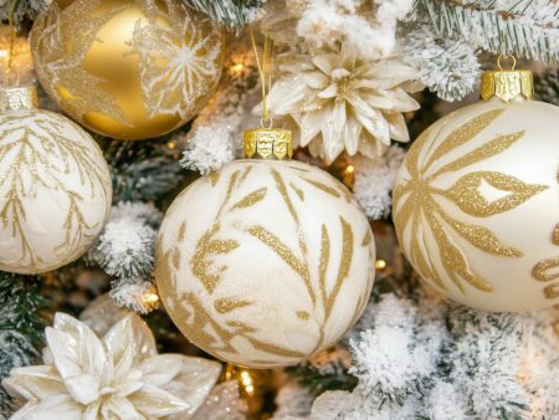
**Quick question, how long is the gold metal ornament cap at pixel [507, 85], in centimeters? Just the number.**
1.8

**I'd like to know the width of the fabric flower ornament at pixel [343, 101]. Answer in centimeters. Just the number.**
5.3

